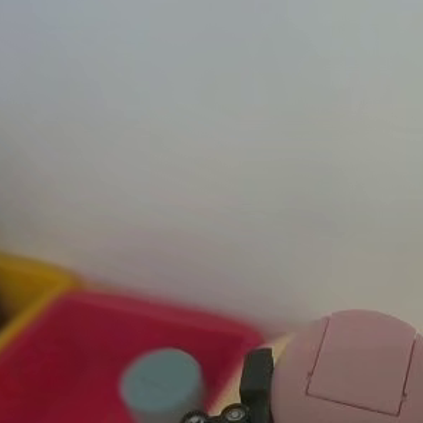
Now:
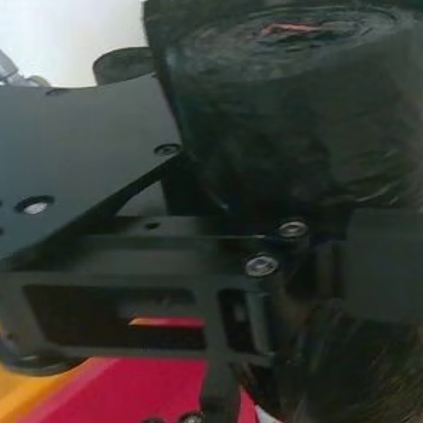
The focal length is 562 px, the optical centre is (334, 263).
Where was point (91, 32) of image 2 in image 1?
out of view
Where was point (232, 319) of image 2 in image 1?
moved
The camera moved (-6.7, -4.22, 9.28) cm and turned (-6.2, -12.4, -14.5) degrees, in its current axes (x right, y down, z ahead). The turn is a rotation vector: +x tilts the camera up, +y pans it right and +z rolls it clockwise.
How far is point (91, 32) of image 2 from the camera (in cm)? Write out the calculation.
In image 1: out of view, so can't triangulate
Depth by eye ≈ 45.7 cm
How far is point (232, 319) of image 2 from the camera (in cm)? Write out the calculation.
In image 1: it moved, so can't triangulate
Depth by eye ≈ 8.3 cm
